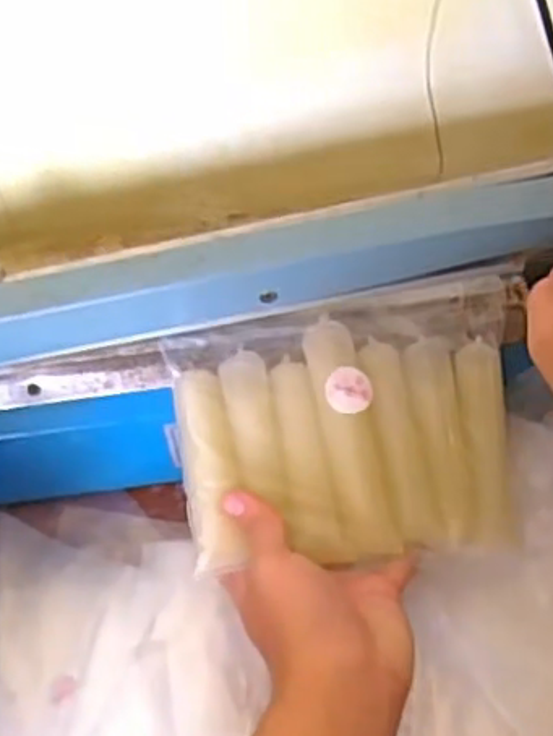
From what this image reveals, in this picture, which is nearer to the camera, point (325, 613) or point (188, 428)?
point (325, 613)

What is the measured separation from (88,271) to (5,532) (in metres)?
0.165

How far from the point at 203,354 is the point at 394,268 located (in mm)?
111

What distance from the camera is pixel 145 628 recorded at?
50.7 centimetres

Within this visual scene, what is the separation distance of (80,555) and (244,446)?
127mm

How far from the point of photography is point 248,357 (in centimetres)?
52.2

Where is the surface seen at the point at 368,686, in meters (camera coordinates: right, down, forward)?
(0.039, 0.135, 0.398)

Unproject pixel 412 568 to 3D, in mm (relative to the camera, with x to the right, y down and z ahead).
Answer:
(70, 103, 486)

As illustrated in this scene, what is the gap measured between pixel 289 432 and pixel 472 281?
0.443 ft

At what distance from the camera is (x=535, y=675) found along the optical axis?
485 mm

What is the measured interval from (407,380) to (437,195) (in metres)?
0.098

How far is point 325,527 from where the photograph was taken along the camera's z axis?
48.7cm

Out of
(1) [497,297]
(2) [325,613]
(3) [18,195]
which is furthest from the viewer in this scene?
(3) [18,195]

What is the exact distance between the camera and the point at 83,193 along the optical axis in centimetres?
60.5

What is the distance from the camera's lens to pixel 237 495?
18.76 inches

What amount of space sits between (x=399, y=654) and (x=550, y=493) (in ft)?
0.528

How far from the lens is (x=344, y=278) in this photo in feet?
1.650

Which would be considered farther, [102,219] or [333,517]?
[102,219]

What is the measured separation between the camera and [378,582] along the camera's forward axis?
0.467 m

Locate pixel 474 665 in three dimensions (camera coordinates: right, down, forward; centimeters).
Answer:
(10.3, 15.6, 49.1)

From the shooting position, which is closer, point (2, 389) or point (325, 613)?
point (325, 613)

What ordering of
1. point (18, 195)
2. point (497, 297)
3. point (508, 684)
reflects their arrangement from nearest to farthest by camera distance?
point (508, 684) < point (497, 297) < point (18, 195)

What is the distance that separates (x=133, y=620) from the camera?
512mm
